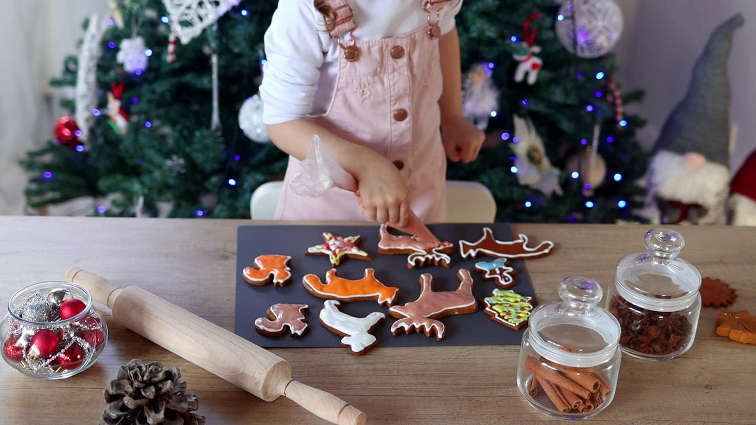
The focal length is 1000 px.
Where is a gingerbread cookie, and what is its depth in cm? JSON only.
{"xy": [504, 247], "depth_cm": 137.6}
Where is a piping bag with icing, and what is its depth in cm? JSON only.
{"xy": [338, 177], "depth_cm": 133.1}
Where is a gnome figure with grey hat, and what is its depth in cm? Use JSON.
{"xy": [697, 140], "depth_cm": 211.7}
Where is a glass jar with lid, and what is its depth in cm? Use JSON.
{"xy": [570, 353], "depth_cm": 111.4}
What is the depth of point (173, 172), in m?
1.97
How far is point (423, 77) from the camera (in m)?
1.50
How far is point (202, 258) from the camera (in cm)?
134.6
